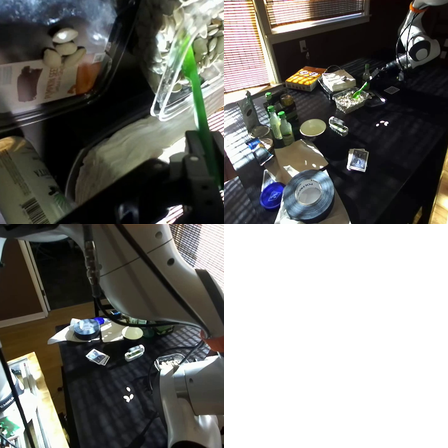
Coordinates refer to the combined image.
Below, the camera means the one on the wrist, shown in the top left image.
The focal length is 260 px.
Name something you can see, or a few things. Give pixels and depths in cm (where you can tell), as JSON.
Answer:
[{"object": "clear lid", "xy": [35, 115]}, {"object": "bottle", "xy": [17, 186], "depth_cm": 23.0}, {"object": "green spoon", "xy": [199, 96]}, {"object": "clear plastic container", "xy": [163, 109]}]

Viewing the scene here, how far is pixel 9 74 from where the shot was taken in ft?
0.657

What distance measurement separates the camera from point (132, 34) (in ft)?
0.778

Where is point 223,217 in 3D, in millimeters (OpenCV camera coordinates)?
(34, 33, 75)

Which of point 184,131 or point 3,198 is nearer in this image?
point 3,198

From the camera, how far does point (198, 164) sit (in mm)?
116

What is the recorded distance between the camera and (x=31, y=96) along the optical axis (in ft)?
0.758

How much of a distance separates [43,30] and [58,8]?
18 mm

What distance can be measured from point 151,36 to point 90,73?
0.222ft

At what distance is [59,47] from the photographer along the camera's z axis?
7.99 inches

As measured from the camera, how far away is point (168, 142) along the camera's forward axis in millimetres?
329

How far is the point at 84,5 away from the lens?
18.5 cm

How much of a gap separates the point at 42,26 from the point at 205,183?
0.473ft

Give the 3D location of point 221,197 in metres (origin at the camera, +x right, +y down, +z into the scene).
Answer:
(0.038, 0.030, 0.086)

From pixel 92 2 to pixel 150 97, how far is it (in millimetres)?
176

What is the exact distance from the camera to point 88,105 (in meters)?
0.287

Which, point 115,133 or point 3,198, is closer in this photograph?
point 3,198

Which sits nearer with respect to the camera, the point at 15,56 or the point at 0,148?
the point at 15,56
